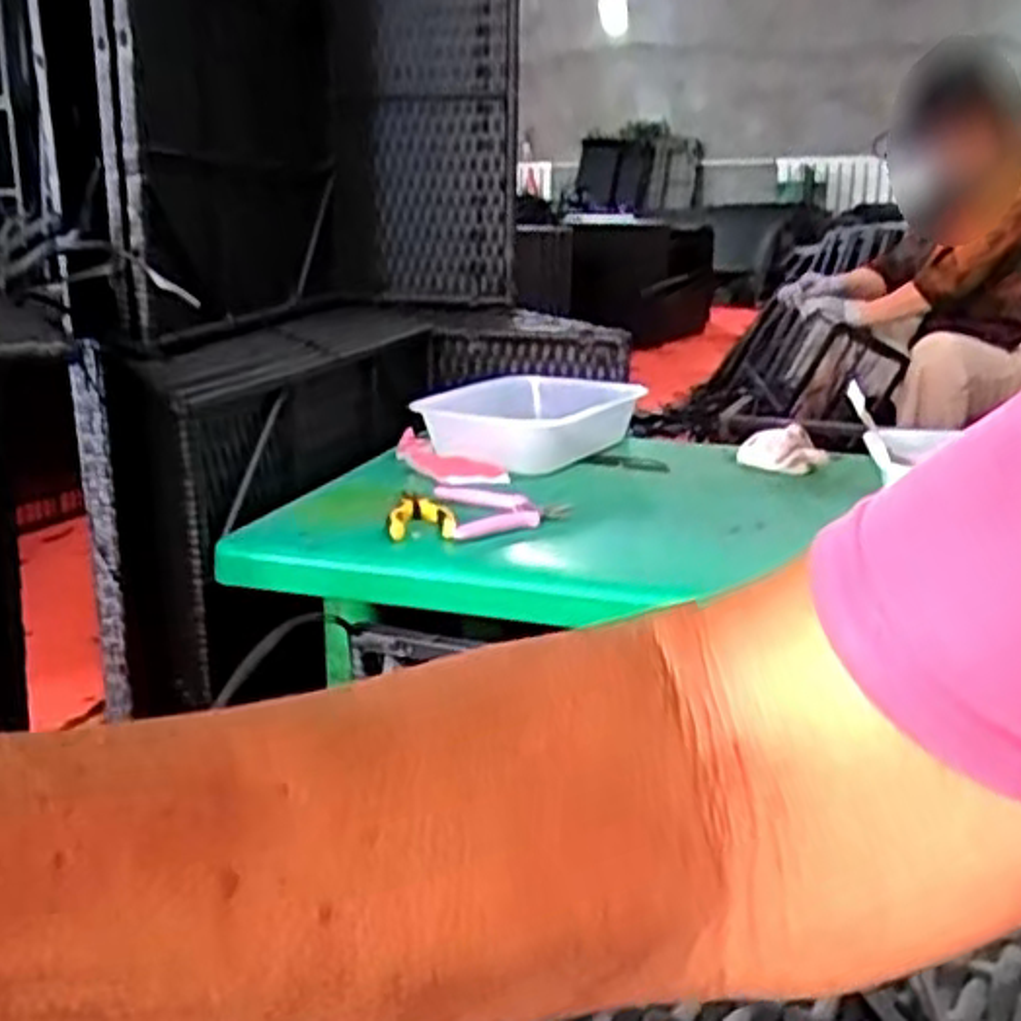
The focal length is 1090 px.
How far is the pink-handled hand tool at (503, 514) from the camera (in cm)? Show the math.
Edge pixels: (444, 501), (563, 505)
Actual size parallel to the image plane: about 12.1 cm
Apparent size = sqrt((563 - 444)^2 + (505 - 501)^2) = 119 px
Distance = focal length * actual size / apparent size = 1090 * 12.1 / 119 = 110.8 cm
